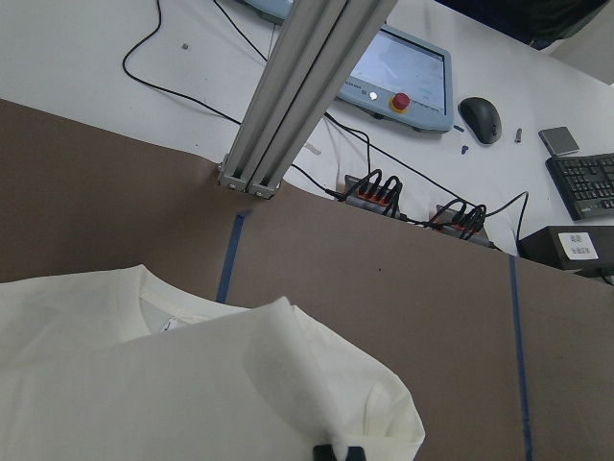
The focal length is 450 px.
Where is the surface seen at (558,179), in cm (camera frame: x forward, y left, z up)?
(94.0, -53.0, 11.4)

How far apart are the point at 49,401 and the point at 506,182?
84.0 centimetres

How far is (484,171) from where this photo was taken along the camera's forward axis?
0.876 meters

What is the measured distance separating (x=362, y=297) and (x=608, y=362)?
1.323ft

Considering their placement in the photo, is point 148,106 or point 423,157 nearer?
point 148,106

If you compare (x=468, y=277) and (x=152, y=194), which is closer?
(x=152, y=194)

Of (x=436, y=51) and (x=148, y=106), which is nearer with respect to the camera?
(x=148, y=106)

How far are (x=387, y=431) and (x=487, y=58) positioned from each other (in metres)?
0.916

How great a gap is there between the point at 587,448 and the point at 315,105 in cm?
55.0

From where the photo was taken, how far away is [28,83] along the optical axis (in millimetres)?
595

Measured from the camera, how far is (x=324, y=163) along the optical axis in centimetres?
73.2

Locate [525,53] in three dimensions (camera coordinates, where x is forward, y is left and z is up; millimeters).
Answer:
(1127, -551, 455)

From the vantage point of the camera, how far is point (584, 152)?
104.0 centimetres

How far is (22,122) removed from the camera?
46.3cm

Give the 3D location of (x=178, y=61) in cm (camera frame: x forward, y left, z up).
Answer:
(70.8, 20.4, 27.1)

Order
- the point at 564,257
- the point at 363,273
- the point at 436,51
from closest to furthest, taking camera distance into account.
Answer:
the point at 363,273 < the point at 564,257 < the point at 436,51

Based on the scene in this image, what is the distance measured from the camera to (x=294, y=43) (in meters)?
0.357

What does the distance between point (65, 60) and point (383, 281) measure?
21.16 inches

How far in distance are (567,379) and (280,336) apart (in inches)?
20.63

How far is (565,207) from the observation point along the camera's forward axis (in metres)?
0.923

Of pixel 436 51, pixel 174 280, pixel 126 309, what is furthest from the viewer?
pixel 436 51

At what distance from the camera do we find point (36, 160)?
453 mm

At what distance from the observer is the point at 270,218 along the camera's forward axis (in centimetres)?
52.9
